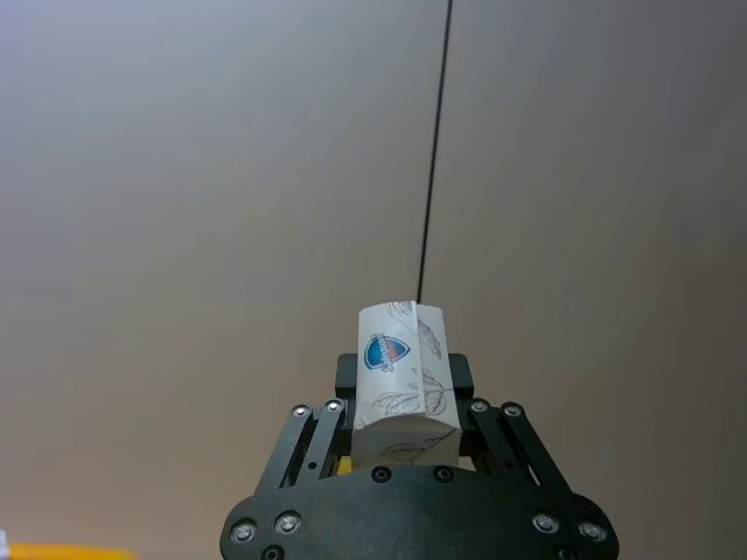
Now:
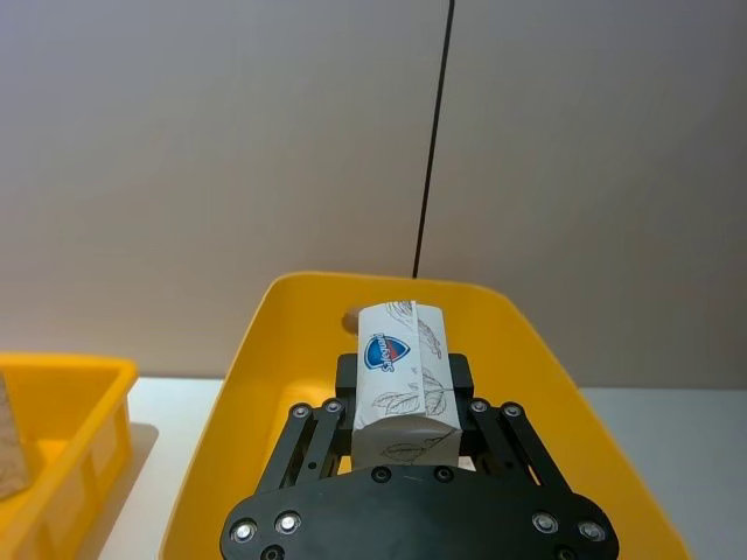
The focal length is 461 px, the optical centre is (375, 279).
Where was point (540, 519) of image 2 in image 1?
on the gripper
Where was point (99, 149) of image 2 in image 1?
[137, 356]
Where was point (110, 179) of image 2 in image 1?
[142, 380]
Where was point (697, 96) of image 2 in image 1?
[636, 309]
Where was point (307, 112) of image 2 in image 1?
[313, 326]
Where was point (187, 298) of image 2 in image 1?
[193, 489]
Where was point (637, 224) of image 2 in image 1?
[608, 417]
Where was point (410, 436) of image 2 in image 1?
moved
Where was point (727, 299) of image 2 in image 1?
[711, 490]
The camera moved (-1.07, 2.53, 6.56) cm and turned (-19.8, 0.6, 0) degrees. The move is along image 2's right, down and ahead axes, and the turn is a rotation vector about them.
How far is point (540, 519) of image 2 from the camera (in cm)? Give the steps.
In image 1: it moves with the camera, so can't triangulate
Depth by eye ≈ 11.0 cm
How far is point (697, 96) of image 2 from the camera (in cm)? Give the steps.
In image 1: (636, 309)
Lens distortion: small
Corrected for the turn = (636, 309) rotated by (19.8, -0.6, 0) degrees = (639, 146)
Disparity in x = 639 − 697 = -58 px
Pixels from centre = 639 − 375 = 264 px
Depth = (focal length × move right − pixels from centre × move ahead) ÷ disparity = (461 × (-1.07) − 264 × 6.56) ÷ (-58) = (-493.27 − 1731.84) ÷ (-58) = -2225.11 ÷ (-58) = 38.4 cm
